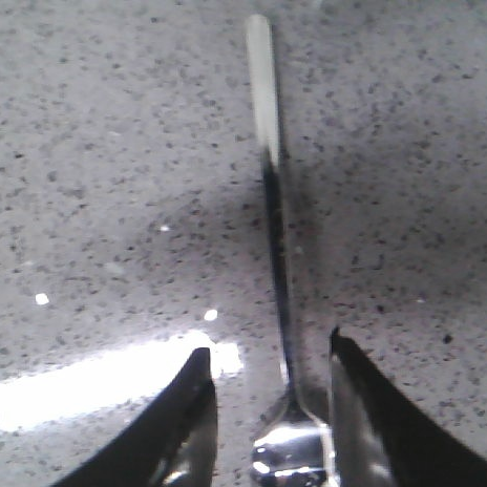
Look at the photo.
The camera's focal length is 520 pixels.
In your own frame, how far and which ways do you need to move to touch the spoon? right: 0.8 cm / down: 7.8 cm / forward: 5.3 cm
